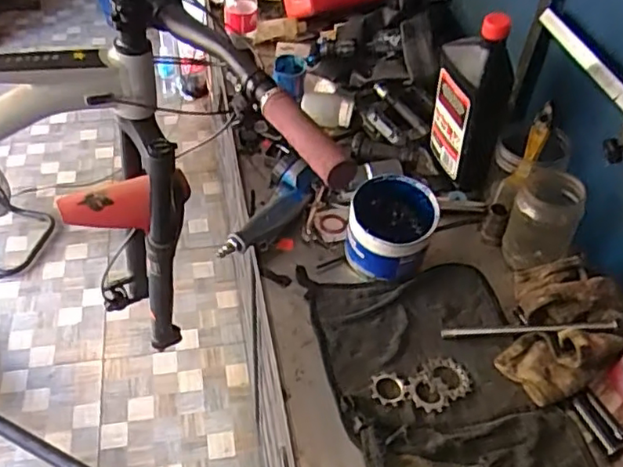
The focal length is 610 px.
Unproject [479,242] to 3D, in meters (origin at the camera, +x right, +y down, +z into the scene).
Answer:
(0.217, 0.012, 0.799)

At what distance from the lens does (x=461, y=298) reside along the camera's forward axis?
28.83 inches

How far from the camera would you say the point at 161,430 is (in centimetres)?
147.9

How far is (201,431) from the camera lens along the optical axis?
148.6cm

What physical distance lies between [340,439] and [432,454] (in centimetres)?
8.9

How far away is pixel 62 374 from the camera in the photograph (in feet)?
5.104

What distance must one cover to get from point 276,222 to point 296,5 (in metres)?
0.569

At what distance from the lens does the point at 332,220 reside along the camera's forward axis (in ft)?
2.697

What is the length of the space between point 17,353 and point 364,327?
124.2cm

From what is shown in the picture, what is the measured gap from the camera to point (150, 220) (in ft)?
3.024

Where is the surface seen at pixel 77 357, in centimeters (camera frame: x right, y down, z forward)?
(-62.8, 33.3, 159.5)

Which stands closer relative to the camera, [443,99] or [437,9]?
[443,99]

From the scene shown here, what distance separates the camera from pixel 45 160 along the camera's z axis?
2.129 m

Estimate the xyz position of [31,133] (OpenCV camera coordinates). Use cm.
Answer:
(-101.0, -36.1, 214.1)

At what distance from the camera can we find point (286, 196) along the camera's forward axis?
0.793 m

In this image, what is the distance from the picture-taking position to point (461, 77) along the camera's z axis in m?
0.765

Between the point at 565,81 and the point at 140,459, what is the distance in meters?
1.209

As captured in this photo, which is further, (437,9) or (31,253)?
(31,253)

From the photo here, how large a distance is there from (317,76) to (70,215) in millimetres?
458

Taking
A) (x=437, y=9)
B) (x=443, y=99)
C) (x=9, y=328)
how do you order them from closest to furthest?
(x=443, y=99) < (x=437, y=9) < (x=9, y=328)

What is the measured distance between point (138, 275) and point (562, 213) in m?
0.801

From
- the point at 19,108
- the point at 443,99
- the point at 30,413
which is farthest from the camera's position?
the point at 30,413

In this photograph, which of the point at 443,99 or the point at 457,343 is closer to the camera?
the point at 457,343
